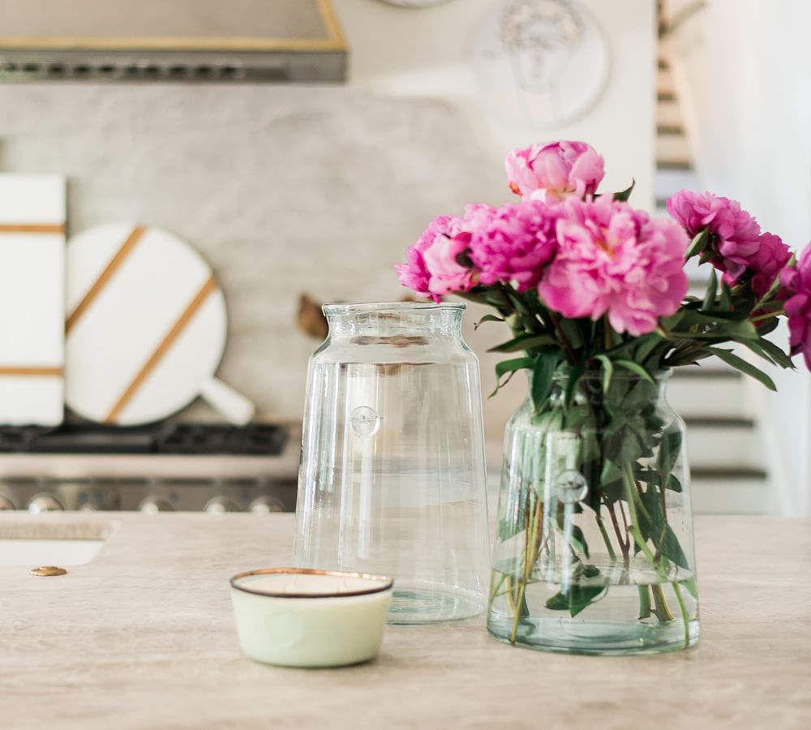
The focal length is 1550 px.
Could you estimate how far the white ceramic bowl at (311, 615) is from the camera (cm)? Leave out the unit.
117.4
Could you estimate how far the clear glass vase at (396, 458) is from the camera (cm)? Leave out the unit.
132.9
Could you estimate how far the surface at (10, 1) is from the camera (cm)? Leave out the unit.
293.2
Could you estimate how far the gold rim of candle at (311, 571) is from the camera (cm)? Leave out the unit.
125.3
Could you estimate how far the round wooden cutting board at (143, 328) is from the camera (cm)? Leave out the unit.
356.0
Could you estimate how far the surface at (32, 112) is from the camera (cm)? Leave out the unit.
355.2
